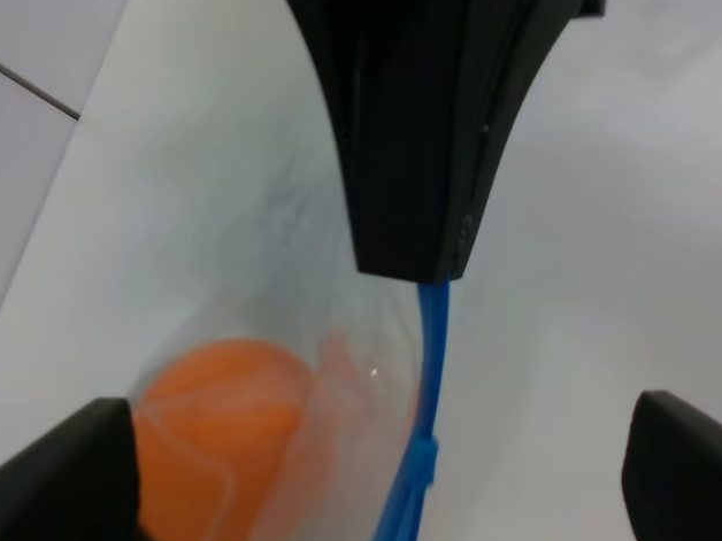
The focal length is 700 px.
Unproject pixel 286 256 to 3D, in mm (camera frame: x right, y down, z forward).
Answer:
(-40, -8, 380)

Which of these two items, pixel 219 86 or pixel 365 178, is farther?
pixel 219 86

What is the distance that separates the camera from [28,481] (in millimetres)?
92

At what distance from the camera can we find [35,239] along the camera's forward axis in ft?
1.623

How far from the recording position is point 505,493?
0.283 metres

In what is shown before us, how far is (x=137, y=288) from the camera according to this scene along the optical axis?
1.405 ft

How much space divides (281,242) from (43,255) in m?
0.200

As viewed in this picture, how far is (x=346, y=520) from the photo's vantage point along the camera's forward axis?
1.001 ft

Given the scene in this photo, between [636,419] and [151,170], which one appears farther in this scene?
[151,170]

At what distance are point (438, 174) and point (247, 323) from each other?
23.2 cm

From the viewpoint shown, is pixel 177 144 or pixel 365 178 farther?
pixel 177 144

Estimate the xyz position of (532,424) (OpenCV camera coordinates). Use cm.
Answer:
(7.1, 6.3, 28.7)

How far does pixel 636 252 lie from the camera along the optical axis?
0.292 m

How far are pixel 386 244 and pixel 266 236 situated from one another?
0.223 m

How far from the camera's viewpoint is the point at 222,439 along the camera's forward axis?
0.293 m

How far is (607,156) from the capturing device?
313 mm

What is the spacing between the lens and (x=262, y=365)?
12.68 inches

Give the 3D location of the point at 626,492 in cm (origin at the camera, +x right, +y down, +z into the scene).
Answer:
(4.7, 4.0, 12.5)

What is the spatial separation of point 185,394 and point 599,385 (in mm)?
175

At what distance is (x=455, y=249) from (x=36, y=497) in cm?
12.1

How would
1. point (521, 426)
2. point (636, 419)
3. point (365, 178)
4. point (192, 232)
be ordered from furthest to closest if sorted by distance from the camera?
1. point (192, 232)
2. point (521, 426)
3. point (365, 178)
4. point (636, 419)

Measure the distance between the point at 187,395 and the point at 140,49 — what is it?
312mm

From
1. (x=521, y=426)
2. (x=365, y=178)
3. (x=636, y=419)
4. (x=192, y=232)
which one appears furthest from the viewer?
(x=192, y=232)
